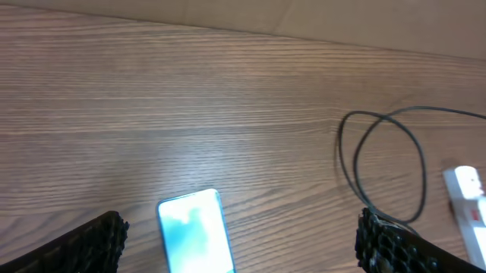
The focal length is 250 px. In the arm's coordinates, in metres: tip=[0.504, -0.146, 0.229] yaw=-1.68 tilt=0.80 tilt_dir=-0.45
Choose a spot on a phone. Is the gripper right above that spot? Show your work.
Phone: at (190, 213)
Where the gripper would land: (181, 212)
Gap right in the image ≈ 0.011 m
Gap up in the image ≈ -0.002 m
Image right, in the arm's axes = (cos(yaw), sin(yaw)) = (cos(-1.68), sin(-1.68)) = (-0.109, -0.994)
Image up, in the arm's axes = (-sin(yaw), cos(yaw)) = (0.994, -0.109)
Move = gap right × image right + gap up × image up = 0.011 × (-0.109, -0.994) + (-0.002) × (0.994, -0.109) = (-0.003, -0.011) m
Goal = tip + move = (0.504, -0.146) + (-0.003, -0.011) = (0.501, -0.157) m
Length of the move = √((-0.003)² + (-0.011)²) = 0.011 m
Lined up (within 0.02 m)? 0.011 < 0.02, so yes
